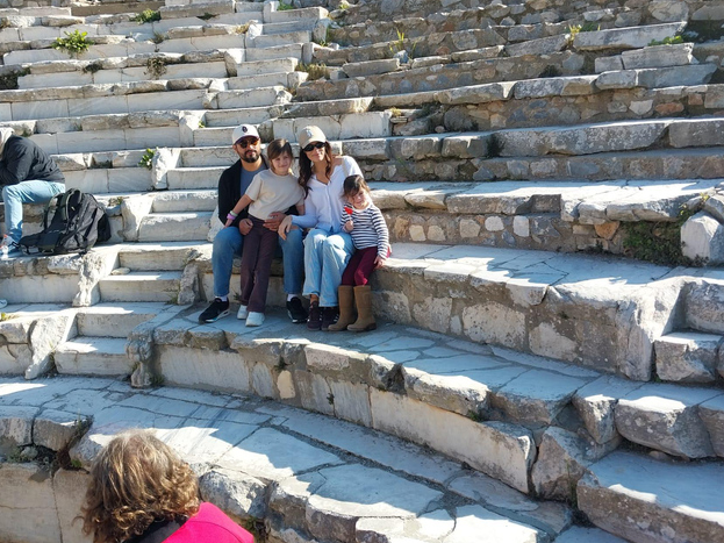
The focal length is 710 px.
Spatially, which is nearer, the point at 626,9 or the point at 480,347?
the point at 480,347

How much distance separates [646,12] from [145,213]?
5104 mm

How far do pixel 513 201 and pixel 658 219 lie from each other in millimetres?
1062

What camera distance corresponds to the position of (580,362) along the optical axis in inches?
152

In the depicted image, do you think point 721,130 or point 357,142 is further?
point 357,142

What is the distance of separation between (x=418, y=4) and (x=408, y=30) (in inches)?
32.9

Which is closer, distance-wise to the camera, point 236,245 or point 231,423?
point 231,423

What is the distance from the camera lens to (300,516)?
3.59 m

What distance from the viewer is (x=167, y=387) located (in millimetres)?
5304

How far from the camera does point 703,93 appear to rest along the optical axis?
5428 millimetres

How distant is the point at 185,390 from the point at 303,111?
347 centimetres

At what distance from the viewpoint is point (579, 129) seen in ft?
18.3

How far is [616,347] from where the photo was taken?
143 inches

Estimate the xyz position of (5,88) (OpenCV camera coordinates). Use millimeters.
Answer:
(-4626, -2366, 9176)

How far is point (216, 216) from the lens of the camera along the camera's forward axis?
634cm

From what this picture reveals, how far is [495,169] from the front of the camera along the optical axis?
19.3 feet

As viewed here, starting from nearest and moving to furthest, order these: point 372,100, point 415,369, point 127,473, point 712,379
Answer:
point 127,473, point 712,379, point 415,369, point 372,100

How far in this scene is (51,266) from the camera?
6.07 metres

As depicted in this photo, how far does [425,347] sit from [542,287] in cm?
85

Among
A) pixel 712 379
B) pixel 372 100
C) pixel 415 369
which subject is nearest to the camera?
pixel 712 379

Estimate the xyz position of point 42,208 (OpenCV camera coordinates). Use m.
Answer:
(-2.96, -0.58, 6.57)

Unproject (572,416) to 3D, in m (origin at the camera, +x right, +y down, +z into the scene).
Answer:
(1.02, 0.70, 3.47)

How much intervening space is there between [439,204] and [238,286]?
1.72m
